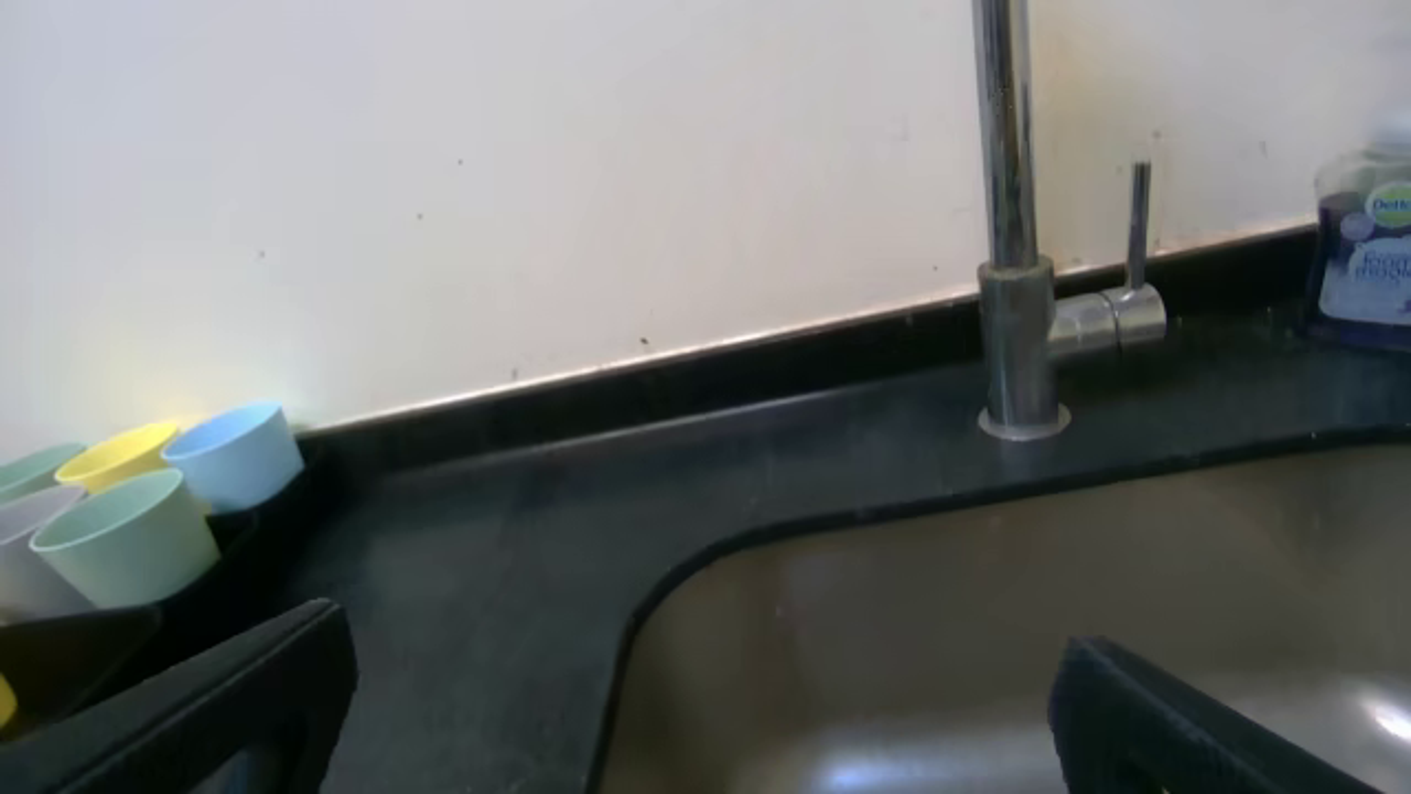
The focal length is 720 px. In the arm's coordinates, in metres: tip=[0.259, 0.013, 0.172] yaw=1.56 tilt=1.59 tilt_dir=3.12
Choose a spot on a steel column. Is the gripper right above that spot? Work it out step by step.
Steel column: at (1013, 221)
Spot straight below the gripper: below the image
Error right in the image ≈ 0.139 m
Error up in the image ≈ 0.285 m
Image right, in the arm's axes = (cos(yaw), sin(yaw)) = (cos(1.56), sin(1.56)) = (0.011, 1.000)
Image up, in the arm's axes = (-sin(yaw), cos(yaw)) = (-1.000, 0.011)
Move = error right · image right + error up · image up = 0.139 · (0.011, 1.000) + 0.285 · (-1.000, 0.011) = (-0.283, 0.142) m
New position = tip + move = (0.259, 0.013) + (-0.283, 0.142) = (-0.024, 0.155) m
Length of the move = √((-0.283)² + 0.142²) = 0.317 m
Lined up (within 0.02 m)? 0.317 ≥ 0.02, so no
